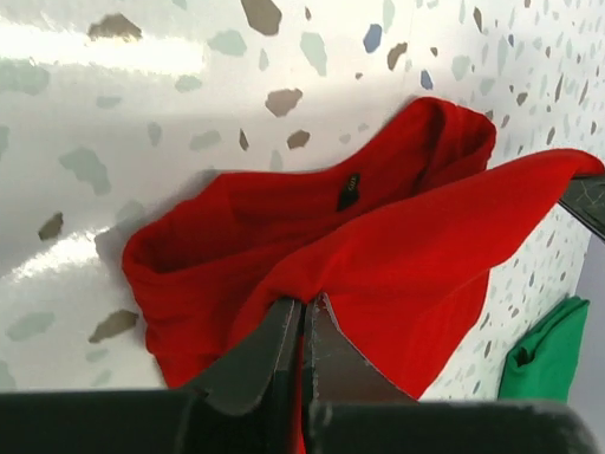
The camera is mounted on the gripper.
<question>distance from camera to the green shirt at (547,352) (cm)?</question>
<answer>54.5 centimeters</answer>
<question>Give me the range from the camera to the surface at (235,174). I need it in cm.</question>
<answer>19.8 centimeters</answer>
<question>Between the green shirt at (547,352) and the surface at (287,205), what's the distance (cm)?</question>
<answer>47.8 centimeters</answer>
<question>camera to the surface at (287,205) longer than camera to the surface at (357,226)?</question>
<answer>yes</answer>
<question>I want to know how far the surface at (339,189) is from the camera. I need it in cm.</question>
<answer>23.8 centimeters</answer>
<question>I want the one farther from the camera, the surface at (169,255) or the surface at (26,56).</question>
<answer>the surface at (169,255)</answer>
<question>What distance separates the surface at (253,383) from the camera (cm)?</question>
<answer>7.6 centimeters</answer>
